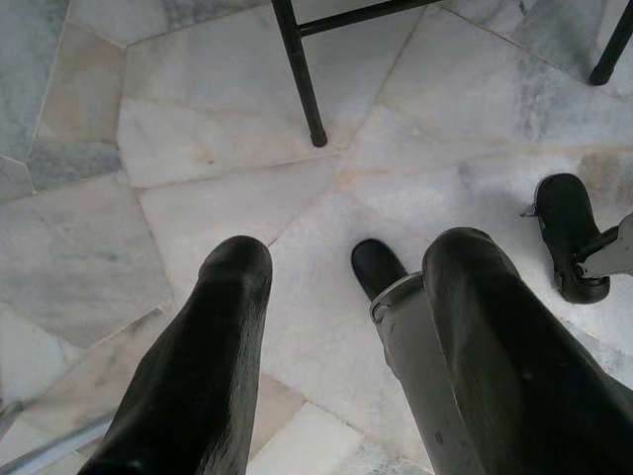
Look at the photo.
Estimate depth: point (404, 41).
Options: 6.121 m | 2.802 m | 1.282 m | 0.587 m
0.587 m
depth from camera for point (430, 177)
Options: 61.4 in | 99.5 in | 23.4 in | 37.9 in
23.4 in
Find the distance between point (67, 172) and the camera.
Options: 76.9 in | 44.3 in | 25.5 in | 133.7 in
25.5 in
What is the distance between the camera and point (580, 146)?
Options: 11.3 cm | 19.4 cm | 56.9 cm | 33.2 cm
56.9 cm
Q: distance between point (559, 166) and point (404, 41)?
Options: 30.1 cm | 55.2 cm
30.1 cm
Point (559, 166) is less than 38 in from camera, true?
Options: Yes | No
Yes
